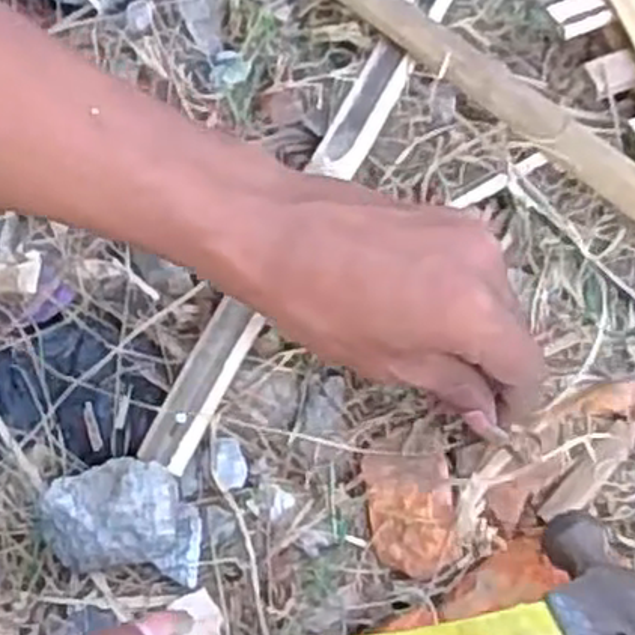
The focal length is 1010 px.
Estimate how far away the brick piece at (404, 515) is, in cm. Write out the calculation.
Opposite edges: (400, 453), (418, 580)
Actual span ≈ 5.4 cm
Apparent span = √((418 - 400)² + (580 - 453)²) = 128 px
Depth = focal length × actual span / apparent span = 1010 × 5.4 / 128 = 42.6 cm
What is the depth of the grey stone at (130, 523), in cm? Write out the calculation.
Opposite edges: (39, 523), (201, 523)
Actual span ≈ 6.6 cm
Apparent span = 201 - 39 = 162 px
Depth = focal length × actual span / apparent span = 1010 × 6.6 / 162 = 41.1 cm
